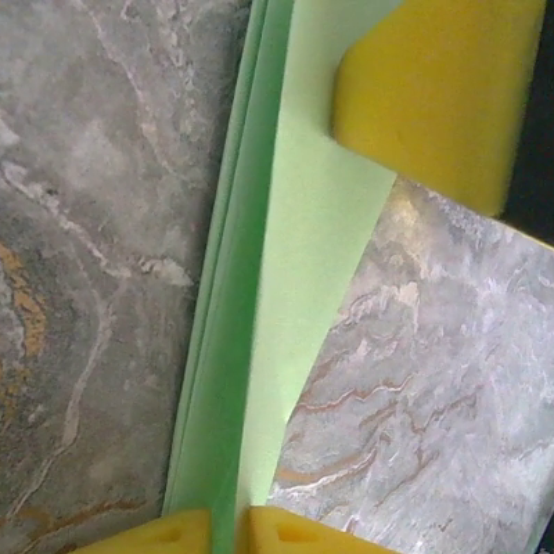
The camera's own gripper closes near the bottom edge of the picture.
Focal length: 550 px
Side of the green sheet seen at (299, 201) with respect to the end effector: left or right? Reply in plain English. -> The lateral correction needed for the green sheet is to the right.
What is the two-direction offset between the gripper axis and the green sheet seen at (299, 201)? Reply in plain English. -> The alignment correction needed for the green sheet seen at (299, 201) in the end effector's frame is 0.5 inches to the right and 2.0 inches up.
